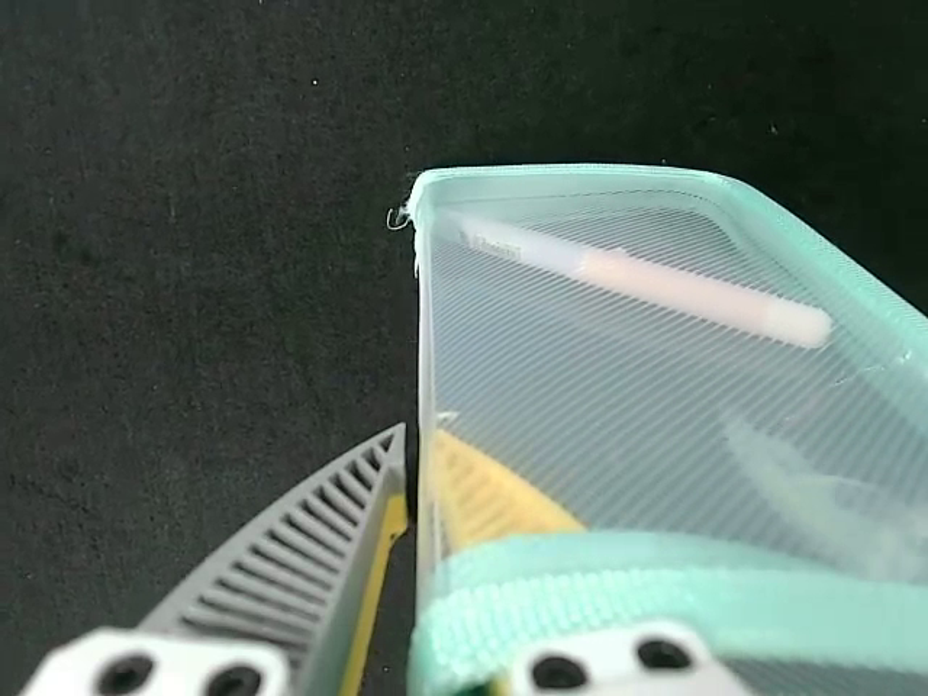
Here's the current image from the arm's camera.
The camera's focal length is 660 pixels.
Estimate the distance between the camera and the pale pen. Answer: 7.5 in.
From the image, estimate how long the pale pen really is. Answer: 4.2 in.
